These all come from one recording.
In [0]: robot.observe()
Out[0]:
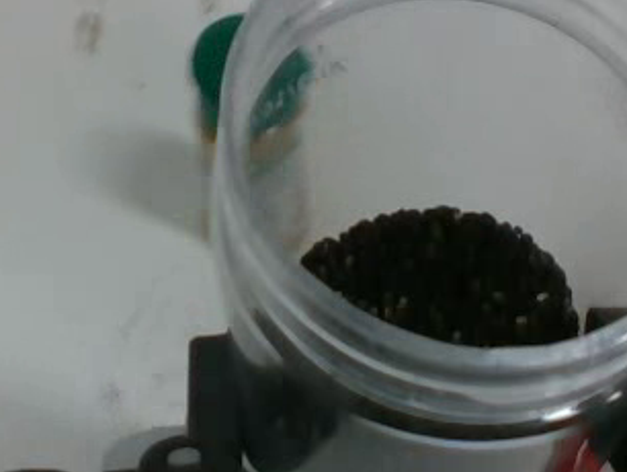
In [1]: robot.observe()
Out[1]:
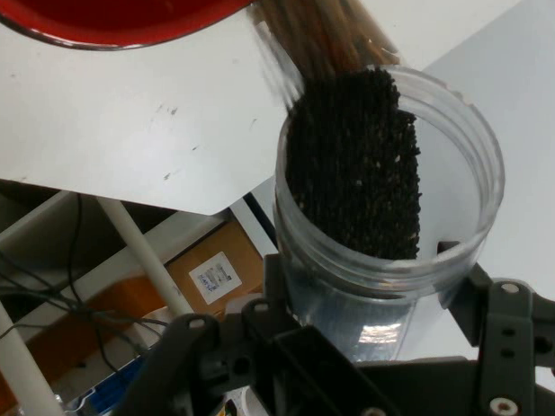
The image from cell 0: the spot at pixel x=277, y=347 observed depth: 16 cm
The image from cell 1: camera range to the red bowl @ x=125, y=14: 20 cm
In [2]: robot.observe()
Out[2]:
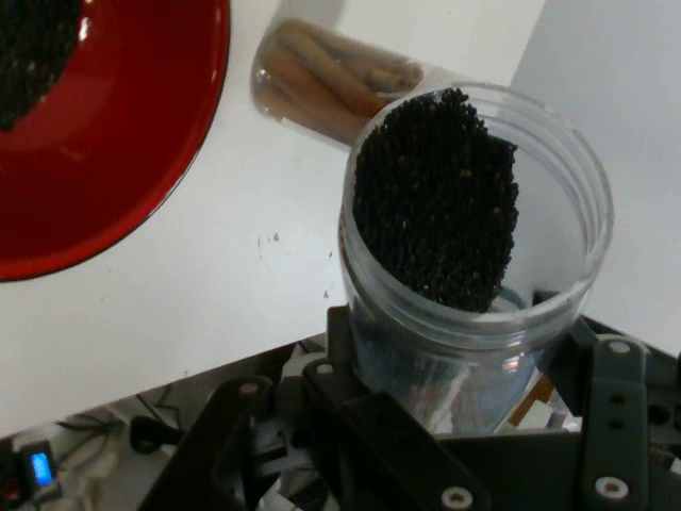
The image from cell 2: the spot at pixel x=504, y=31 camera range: 69 cm
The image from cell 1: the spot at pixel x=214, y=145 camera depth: 54 cm
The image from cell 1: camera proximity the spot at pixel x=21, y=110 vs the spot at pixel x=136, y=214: The spot at pixel x=21, y=110
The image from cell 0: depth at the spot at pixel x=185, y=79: 49 cm
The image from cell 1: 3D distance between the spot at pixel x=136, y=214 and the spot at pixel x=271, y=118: 79 cm
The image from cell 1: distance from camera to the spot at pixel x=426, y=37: 65 cm
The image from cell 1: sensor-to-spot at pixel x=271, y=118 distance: 57 cm
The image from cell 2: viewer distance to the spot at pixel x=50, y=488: 74 cm
